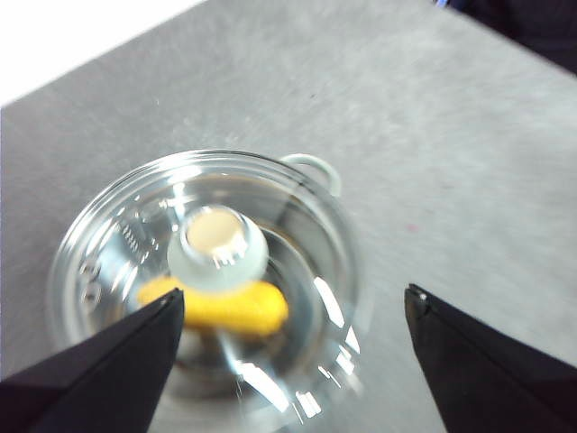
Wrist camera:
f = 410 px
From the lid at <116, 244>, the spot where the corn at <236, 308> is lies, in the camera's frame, 100 millimeters to the right, 56 millimeters down and 8 millimeters forward.
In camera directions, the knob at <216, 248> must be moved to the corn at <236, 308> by 1 millimeter to the right, 58 millimeters down and 84 millimeters forward.
